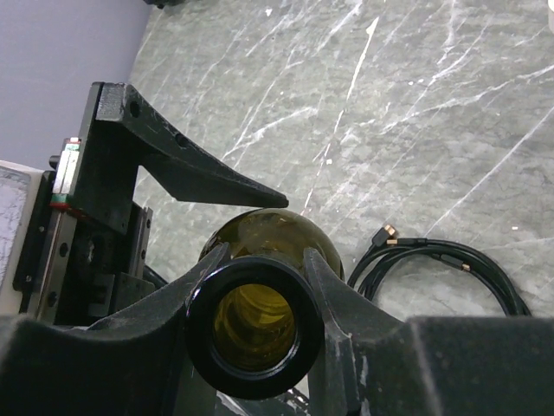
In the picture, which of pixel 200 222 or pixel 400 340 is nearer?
pixel 400 340

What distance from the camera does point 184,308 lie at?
8.6 centimetres

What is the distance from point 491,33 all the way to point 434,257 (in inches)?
8.76

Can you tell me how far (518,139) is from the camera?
0.330 meters

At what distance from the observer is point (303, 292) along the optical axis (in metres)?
0.093

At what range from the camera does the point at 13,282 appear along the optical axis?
0.463 ft

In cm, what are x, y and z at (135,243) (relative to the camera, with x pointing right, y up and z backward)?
(-8.5, -2.1, -22.4)

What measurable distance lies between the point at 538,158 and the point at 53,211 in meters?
0.360

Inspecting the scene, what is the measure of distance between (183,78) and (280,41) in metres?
0.202

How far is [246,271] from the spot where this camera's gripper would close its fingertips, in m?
0.056

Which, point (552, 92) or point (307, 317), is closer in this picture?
point (307, 317)

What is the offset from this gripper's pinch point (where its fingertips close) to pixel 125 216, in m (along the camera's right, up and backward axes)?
(-0.073, 0.014, -0.044)

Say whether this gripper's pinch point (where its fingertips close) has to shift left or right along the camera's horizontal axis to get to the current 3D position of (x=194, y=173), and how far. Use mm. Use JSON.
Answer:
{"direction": "left", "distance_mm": 42}

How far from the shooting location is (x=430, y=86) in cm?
38.3

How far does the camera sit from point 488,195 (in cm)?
33.7

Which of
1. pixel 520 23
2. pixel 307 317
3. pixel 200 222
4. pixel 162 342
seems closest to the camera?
pixel 162 342

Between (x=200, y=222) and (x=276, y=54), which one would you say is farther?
(x=200, y=222)

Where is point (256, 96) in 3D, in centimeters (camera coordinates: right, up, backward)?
(-2.9, 15.7, -52.9)

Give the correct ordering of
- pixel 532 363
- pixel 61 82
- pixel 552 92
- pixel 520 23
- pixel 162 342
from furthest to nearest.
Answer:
pixel 61 82
pixel 520 23
pixel 552 92
pixel 162 342
pixel 532 363

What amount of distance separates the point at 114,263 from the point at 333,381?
0.164m

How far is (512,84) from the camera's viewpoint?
1.111 feet

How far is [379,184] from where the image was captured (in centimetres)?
40.1

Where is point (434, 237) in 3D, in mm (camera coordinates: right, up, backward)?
(152, -29, -359)

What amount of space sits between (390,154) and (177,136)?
10.42 inches

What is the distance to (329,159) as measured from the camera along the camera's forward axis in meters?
0.443

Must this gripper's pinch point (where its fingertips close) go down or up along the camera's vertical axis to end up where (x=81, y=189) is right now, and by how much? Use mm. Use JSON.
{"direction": "up", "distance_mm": 26}

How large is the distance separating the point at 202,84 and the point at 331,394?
596mm
